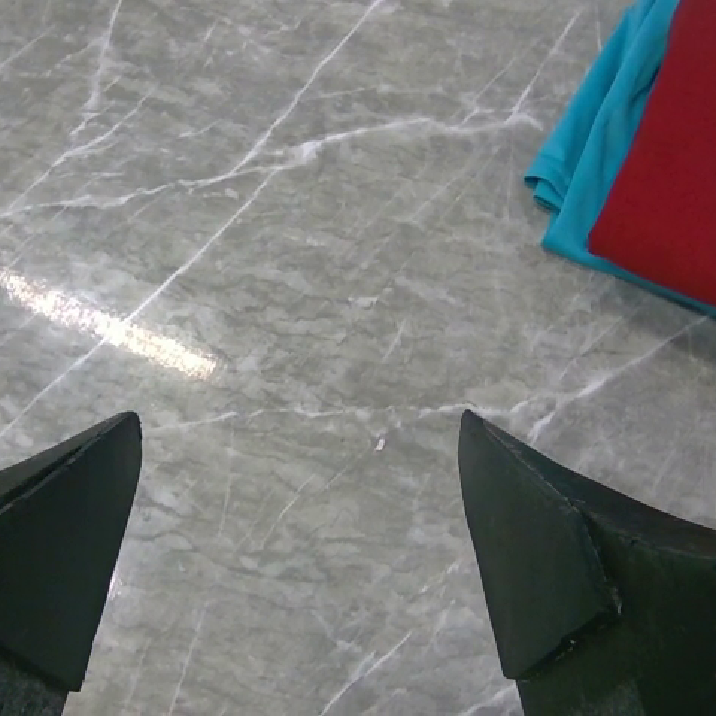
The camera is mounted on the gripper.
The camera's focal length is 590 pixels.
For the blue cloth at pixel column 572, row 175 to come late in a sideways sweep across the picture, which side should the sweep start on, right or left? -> Left
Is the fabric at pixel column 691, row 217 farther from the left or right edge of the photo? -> Left
